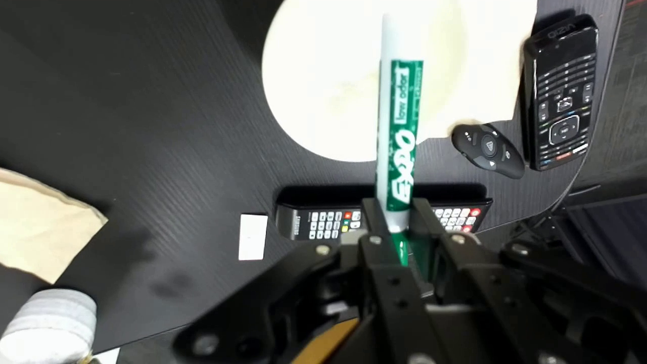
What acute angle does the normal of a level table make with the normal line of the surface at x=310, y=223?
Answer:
2°.
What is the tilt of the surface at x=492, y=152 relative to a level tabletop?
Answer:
38°.
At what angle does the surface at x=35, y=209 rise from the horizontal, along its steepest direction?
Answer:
1°.
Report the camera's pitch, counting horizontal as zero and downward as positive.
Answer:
49°.
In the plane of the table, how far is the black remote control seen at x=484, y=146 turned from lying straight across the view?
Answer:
28°.
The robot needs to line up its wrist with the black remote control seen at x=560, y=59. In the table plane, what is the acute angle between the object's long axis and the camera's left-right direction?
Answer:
68°.
